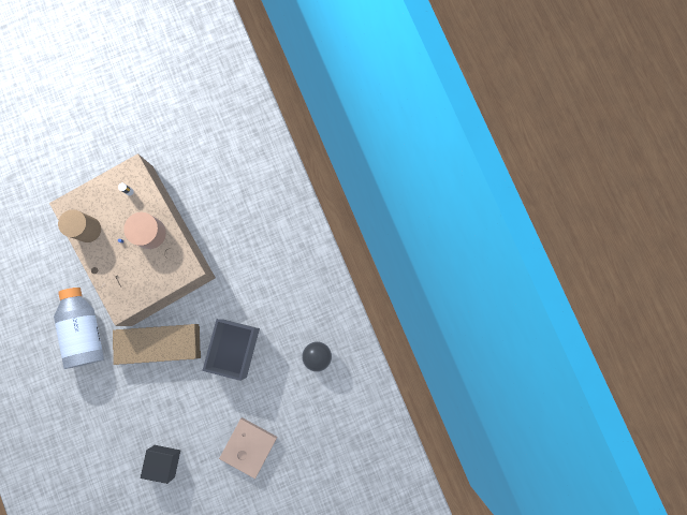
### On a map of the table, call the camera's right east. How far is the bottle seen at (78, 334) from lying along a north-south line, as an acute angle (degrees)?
12

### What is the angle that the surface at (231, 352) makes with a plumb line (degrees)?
90

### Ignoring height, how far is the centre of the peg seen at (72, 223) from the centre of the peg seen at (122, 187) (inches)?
3.1

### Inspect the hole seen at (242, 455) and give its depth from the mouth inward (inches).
0.2

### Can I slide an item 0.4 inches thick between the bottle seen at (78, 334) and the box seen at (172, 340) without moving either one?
yep

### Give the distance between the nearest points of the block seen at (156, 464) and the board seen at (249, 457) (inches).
2.3

